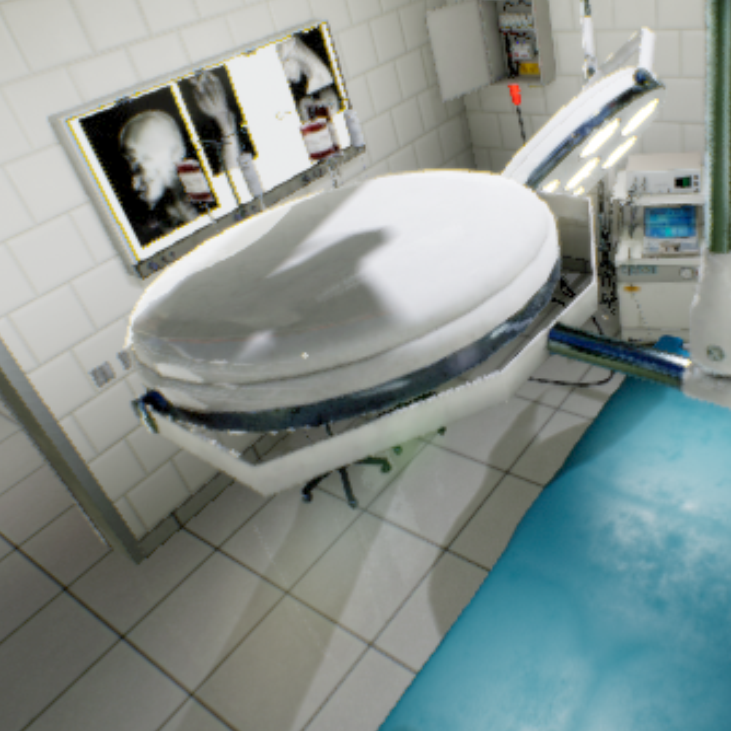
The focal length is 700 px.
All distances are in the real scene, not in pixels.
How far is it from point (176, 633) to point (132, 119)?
84.3 inches

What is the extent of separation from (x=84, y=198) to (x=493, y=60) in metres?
2.39

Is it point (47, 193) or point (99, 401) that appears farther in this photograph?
point (99, 401)

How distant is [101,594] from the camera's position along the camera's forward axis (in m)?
3.58

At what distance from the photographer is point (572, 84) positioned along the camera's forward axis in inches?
151

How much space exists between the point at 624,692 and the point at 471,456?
201 cm

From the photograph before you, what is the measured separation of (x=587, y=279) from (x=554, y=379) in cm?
107

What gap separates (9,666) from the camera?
11.2ft

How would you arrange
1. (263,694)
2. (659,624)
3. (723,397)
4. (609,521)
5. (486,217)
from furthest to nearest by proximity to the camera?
(263,694) → (609,521) → (659,624) → (486,217) → (723,397)

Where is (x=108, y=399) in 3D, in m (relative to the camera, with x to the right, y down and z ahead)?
(-1.07, 0.13, 3.34)

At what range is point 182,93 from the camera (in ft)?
10.1

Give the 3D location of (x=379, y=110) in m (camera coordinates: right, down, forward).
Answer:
(0.10, -1.48, 3.99)

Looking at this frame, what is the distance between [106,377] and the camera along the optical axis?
3.29 m

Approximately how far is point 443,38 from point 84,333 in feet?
7.89

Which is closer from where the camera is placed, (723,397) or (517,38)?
(723,397)

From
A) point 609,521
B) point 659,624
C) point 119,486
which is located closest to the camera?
point 659,624

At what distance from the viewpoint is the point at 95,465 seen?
11.1 feet

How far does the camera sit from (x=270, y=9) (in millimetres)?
3345

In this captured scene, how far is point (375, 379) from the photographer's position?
78 cm

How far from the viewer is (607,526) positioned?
6.34 feet

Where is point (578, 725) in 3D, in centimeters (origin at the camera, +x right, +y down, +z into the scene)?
(48, 80, 156)

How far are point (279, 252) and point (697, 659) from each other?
1.35 meters

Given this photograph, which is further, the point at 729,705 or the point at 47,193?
the point at 47,193
